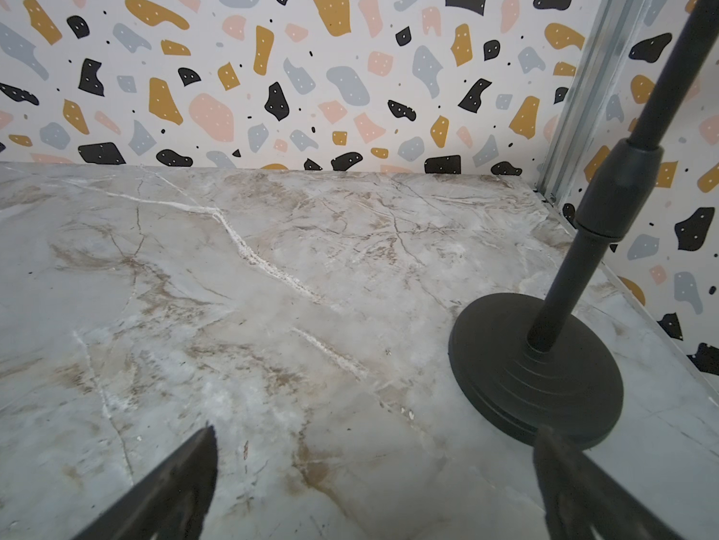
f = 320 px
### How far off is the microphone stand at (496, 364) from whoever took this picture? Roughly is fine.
Roughly 8 inches.

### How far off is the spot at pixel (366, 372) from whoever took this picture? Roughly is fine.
Roughly 9 inches.

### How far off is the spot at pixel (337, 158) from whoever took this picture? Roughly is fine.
Roughly 19 inches.

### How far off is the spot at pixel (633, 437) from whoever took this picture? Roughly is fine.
Roughly 8 inches.

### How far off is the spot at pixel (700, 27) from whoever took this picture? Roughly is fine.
Roughly 4 inches.

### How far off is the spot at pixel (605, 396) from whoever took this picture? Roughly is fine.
Roughly 8 inches.

